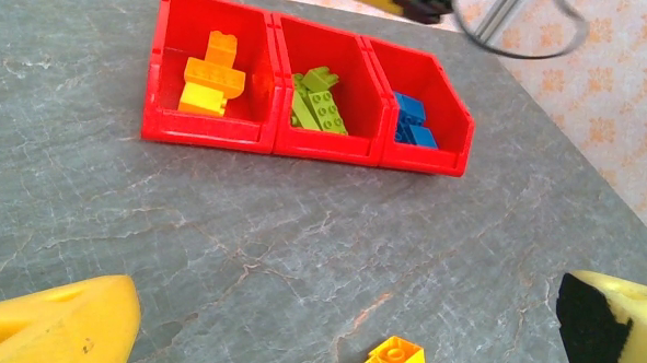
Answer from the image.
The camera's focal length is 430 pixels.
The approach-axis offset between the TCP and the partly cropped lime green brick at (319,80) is 420 mm.
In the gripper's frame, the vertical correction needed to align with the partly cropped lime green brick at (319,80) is 91 mm down.
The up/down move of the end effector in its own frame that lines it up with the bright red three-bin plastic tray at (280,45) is 41 mm down.
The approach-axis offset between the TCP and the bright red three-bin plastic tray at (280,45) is 390 mm.
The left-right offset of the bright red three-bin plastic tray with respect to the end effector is 70 mm left.
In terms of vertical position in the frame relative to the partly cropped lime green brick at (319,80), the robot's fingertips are further down.
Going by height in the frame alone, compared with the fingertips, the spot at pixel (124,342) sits lower.
